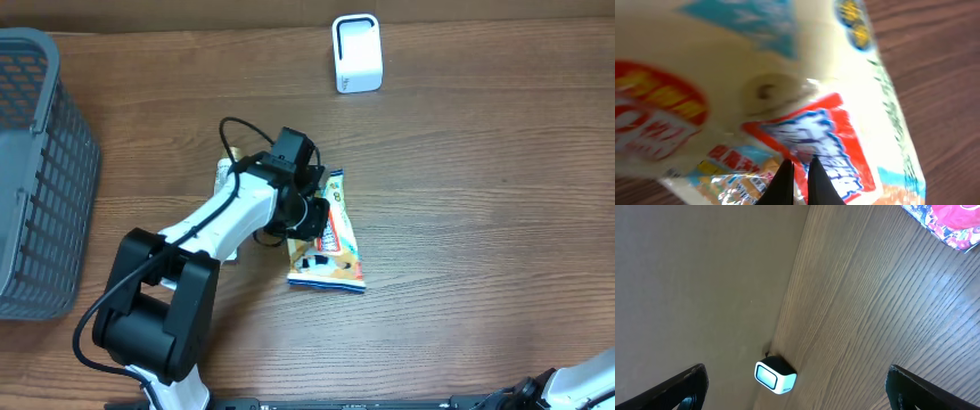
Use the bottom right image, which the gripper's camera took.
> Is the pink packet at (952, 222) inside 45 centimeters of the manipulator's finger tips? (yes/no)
yes
